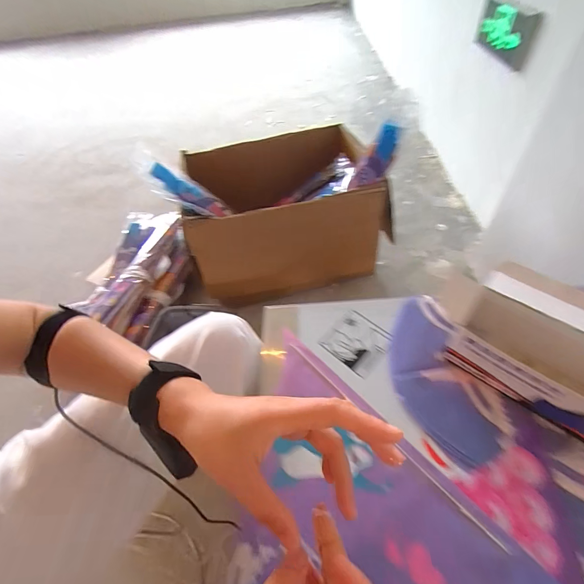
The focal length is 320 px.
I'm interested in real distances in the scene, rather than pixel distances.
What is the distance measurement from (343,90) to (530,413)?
2348 millimetres

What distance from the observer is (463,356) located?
18.08 inches

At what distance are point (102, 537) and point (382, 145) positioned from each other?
100.6 centimetres

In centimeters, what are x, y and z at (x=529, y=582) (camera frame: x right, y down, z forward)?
(24.8, 30.2, 33.7)

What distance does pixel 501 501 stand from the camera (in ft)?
1.261

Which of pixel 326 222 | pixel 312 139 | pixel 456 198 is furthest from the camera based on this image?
pixel 456 198

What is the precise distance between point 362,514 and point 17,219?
7.861ft

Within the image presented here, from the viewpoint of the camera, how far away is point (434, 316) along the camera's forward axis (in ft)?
1.782

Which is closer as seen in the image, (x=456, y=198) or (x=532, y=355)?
(x=532, y=355)

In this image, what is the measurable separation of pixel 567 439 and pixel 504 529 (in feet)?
0.489

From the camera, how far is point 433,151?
5.224ft

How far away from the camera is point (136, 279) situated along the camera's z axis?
1.045 m

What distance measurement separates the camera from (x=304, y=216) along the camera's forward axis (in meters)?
0.896

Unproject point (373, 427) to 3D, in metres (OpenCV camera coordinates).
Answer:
(0.052, 0.086, 0.205)

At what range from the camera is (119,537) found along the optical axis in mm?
469

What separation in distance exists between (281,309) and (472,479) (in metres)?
0.369

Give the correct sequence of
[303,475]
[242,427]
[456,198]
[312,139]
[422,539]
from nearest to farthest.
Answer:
[242,427]
[422,539]
[303,475]
[312,139]
[456,198]

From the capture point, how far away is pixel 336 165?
1.090m

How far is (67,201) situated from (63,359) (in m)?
2.066

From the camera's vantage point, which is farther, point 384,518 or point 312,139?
point 312,139

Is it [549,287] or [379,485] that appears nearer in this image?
[379,485]

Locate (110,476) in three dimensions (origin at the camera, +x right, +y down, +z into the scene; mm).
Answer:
(-283, 288, 513)

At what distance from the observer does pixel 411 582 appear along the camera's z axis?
35.3 centimetres
